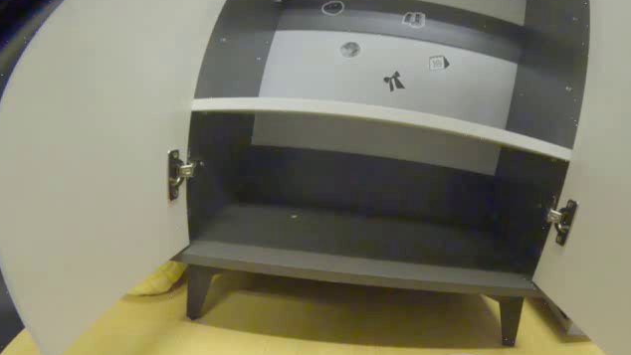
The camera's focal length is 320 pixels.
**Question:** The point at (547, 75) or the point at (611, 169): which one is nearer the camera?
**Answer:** The point at (611, 169)

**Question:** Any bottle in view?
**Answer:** No

